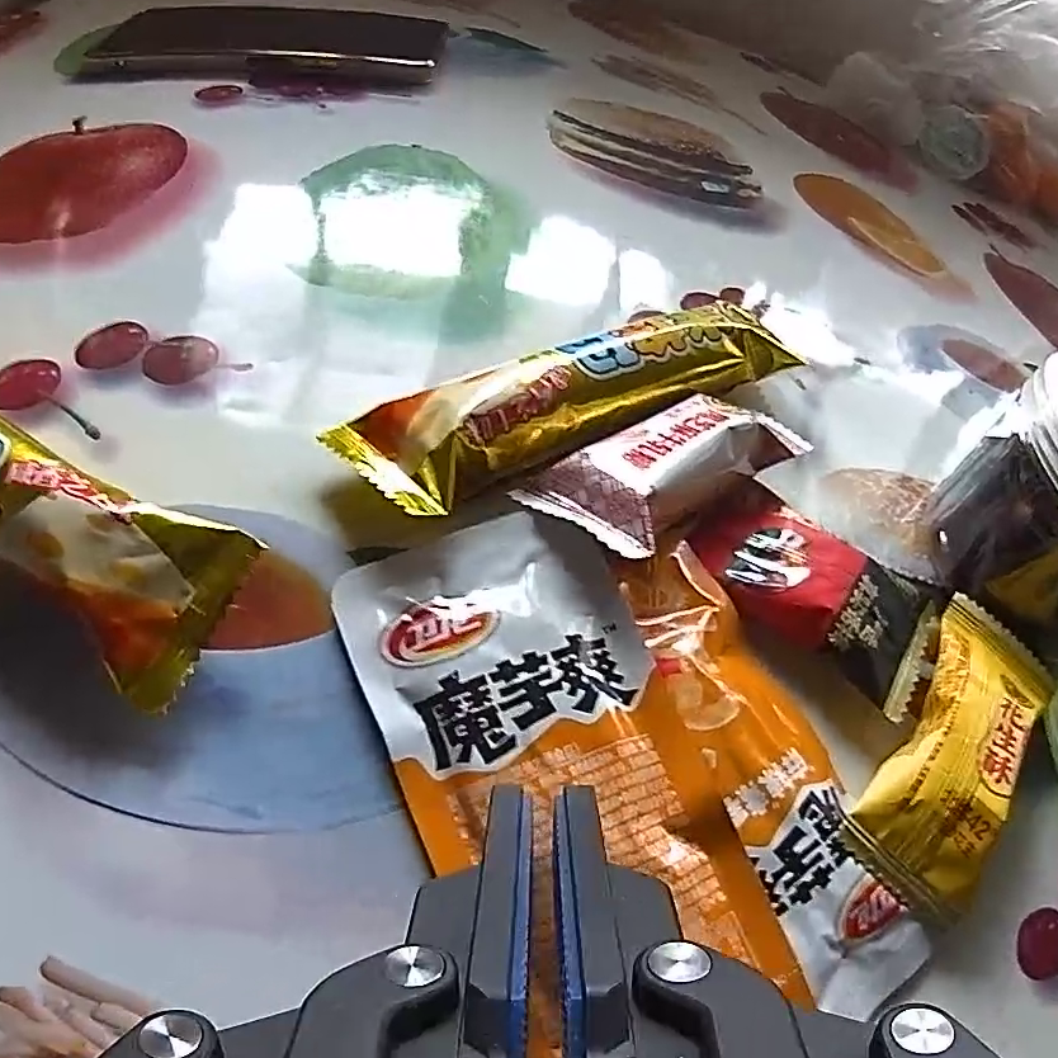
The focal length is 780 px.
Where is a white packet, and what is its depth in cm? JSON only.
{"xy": [669, 458], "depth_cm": 16.3}
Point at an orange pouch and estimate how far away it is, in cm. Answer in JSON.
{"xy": [617, 778], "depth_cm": 13.9}
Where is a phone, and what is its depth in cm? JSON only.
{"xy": [275, 42], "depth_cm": 25.7}
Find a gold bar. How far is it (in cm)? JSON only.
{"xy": [566, 402], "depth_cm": 16.6}
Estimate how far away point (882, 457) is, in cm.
21.3
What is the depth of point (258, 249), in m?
0.197
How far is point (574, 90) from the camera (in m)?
0.298
